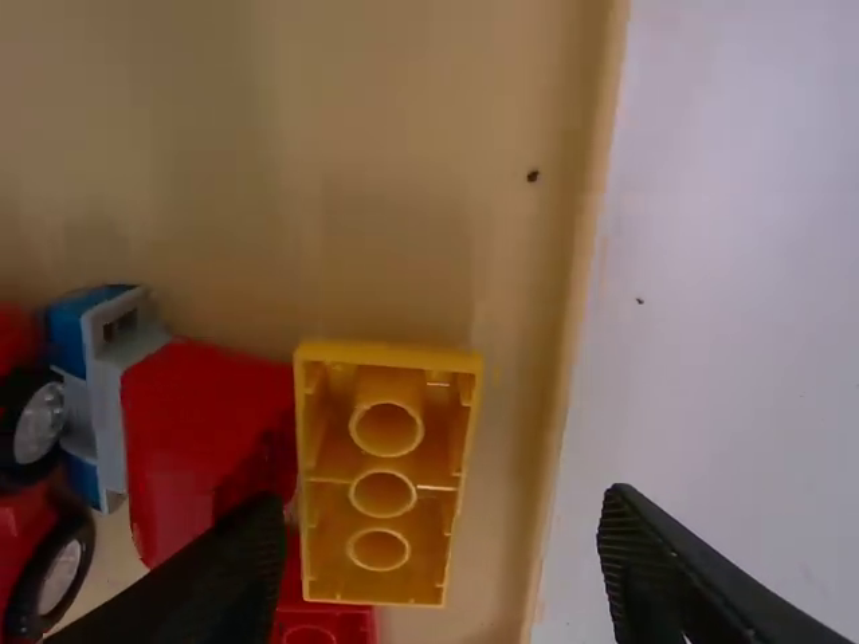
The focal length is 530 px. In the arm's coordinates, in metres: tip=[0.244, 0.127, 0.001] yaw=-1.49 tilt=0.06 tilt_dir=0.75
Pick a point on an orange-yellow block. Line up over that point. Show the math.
Orange-yellow block: at (383, 491)
Spot straight below the gripper: (445, 486)
Offset right in the image ≈ -0.012 m
Offset up in the image ≈ -0.004 m
Image right, in the arm's axes = (cos(yaw), sin(yaw)) = (cos(-1.49), sin(-1.49)) = (0.081, -0.997)
Image up, in the arm's axes = (-sin(yaw), cos(yaw)) = (0.997, 0.081)
Move = offset right × image right + offset up × image up = -0.012 × (0.081, -0.997) + (-0.004) × (0.997, 0.081) = (-0.005, 0.012) m
New position = tip + move = (0.244, 0.127) + (-0.005, 0.012) = (0.239, 0.139) m
Length of the move = √((-0.005)² + 0.012²) = 0.013 m
Lined up before moving (within 0.02 m)? 0.013 < 0.02, so yes
